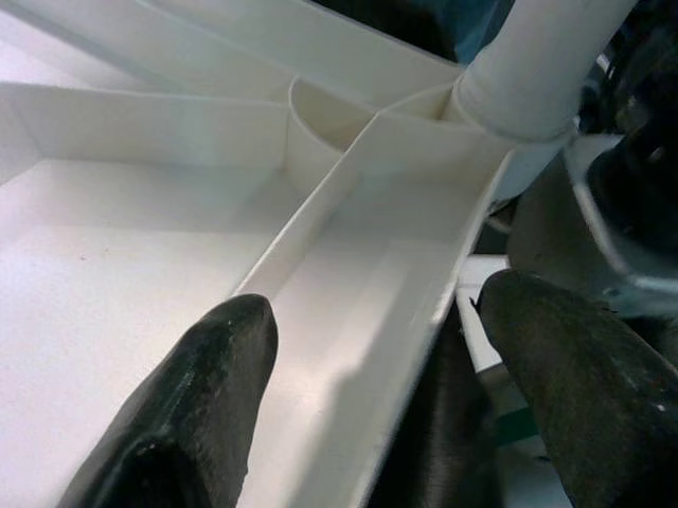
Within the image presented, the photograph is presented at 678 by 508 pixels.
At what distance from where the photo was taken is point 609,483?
0.202 ft

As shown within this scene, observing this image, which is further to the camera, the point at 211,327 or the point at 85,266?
the point at 85,266

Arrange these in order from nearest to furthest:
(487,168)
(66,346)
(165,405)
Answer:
(165,405) → (66,346) → (487,168)

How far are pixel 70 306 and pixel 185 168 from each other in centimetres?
6.7

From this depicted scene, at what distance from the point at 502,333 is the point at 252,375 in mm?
53

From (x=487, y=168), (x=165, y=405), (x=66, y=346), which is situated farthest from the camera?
(x=487, y=168)

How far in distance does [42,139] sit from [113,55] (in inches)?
2.73

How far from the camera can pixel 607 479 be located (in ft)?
0.203

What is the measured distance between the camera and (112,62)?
0.670 ft

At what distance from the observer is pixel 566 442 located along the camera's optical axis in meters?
0.071

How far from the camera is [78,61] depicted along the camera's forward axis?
0.667 feet

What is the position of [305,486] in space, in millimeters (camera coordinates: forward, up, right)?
(115, -63, -10)

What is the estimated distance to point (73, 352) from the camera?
5.03 inches

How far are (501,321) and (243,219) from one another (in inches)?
4.00

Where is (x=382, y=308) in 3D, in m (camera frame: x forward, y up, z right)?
(0.152, -0.019, 0.014)

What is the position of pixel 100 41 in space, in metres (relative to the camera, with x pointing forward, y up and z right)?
(0.207, 0.103, -0.118)

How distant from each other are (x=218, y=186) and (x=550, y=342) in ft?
0.438

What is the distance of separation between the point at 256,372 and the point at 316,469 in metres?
0.047

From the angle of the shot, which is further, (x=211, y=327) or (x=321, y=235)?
(x=321, y=235)

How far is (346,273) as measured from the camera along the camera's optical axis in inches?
6.36

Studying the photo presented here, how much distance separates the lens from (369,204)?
18.1cm

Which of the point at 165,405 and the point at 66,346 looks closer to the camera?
the point at 165,405

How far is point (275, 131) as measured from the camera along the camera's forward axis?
0.174 m
